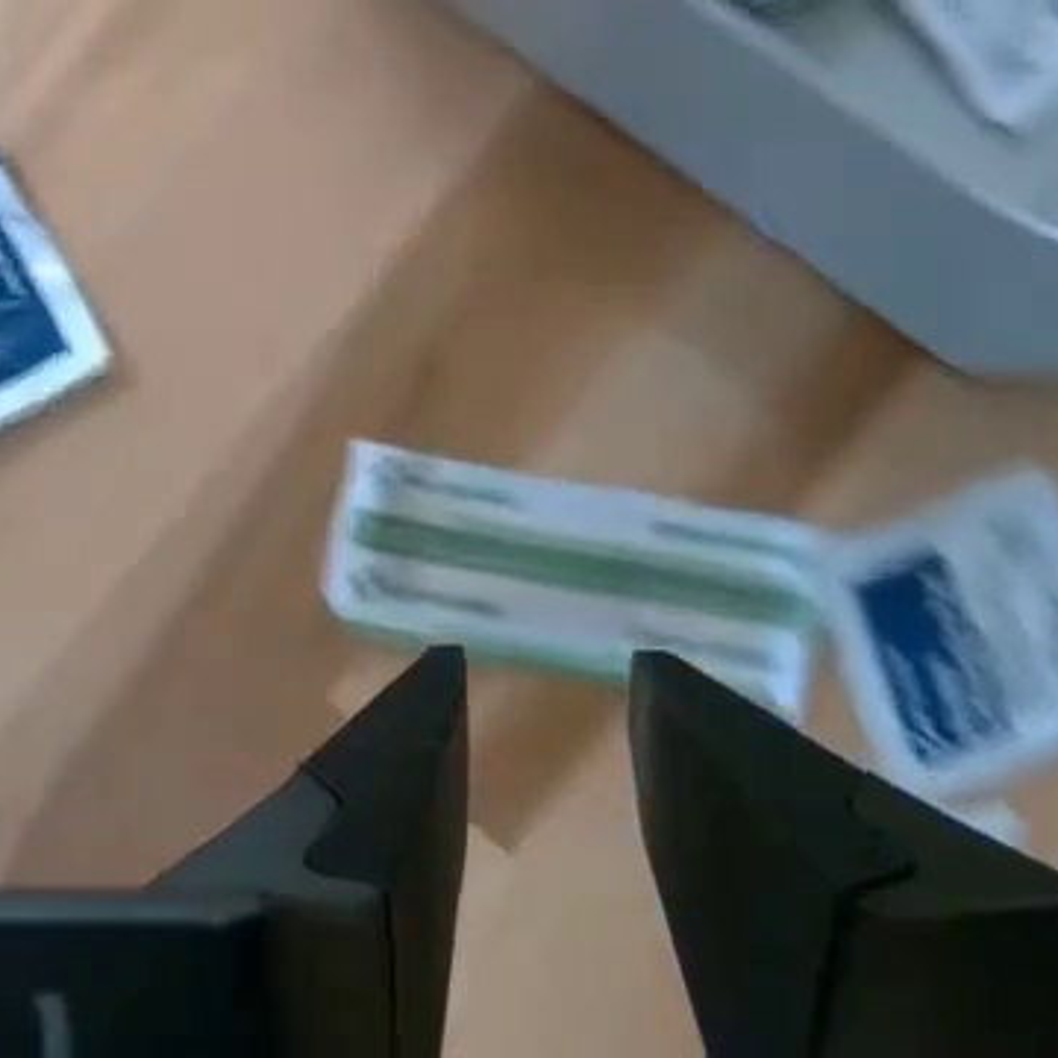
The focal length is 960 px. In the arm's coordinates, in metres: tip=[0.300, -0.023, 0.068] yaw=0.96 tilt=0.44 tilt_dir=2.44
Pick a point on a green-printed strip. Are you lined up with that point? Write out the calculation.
Green-printed strip: at (568, 562)
Going straight down, the gripper lands at: (517, 673)
Gap right in the image ≈ 0.009 m
Gap up in the image ≈ 0.020 m
Image right, in the arm's axes = (cos(yaw), sin(yaw)) = (cos(0.96), sin(0.96)) = (0.574, 0.819)
Image up, in the arm's axes = (-sin(yaw), cos(yaw)) = (-0.819, 0.574)
Move = gap right * image right + gap up * image up = 0.009 * (0.574, 0.819) + 0.020 * (-0.819, 0.574) = (-0.011, 0.019) m
Goal = tip + move = (0.300, -0.023) + (-0.011, 0.019) = (0.289, -0.004) m
Length of the move = sqrt((-0.011)^2 + 0.019^2) = 0.022 m
Lined up (within 0.02 m)? 0.022 >= 0.02, so no
